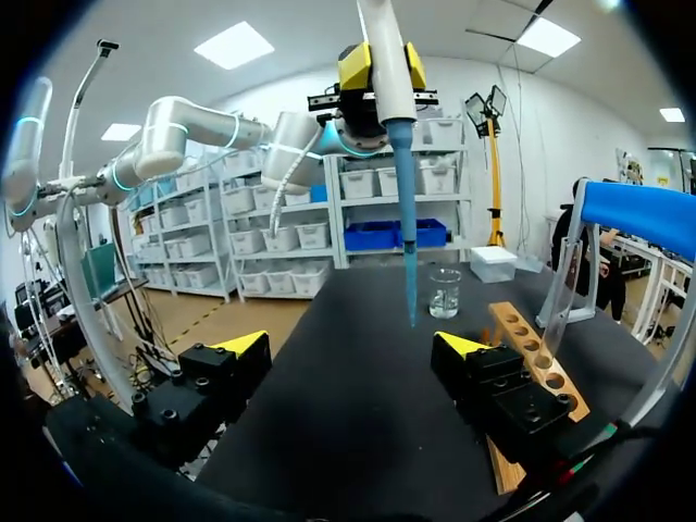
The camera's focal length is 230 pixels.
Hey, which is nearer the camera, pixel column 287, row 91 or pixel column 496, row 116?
Pixel column 496, row 116.

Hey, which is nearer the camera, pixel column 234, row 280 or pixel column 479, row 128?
Pixel column 479, row 128.

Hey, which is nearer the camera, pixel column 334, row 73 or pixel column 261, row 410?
Pixel column 261, row 410.

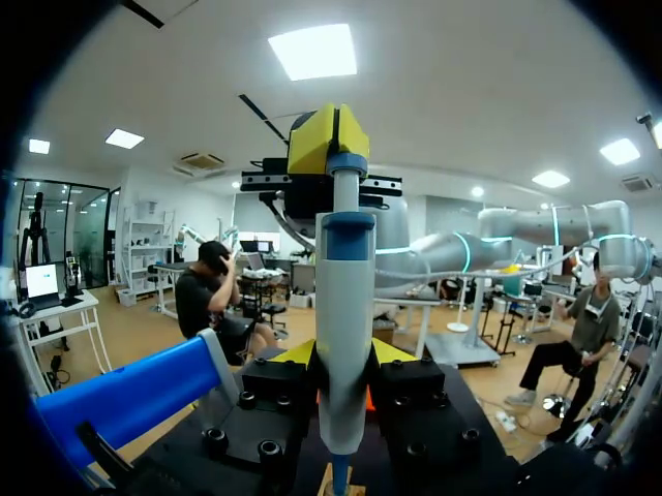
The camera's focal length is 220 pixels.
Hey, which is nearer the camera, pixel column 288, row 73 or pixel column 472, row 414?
Pixel column 472, row 414.

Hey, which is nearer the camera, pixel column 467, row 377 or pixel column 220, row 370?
Pixel column 220, row 370.

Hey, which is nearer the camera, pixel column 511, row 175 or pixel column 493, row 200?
Pixel column 511, row 175.

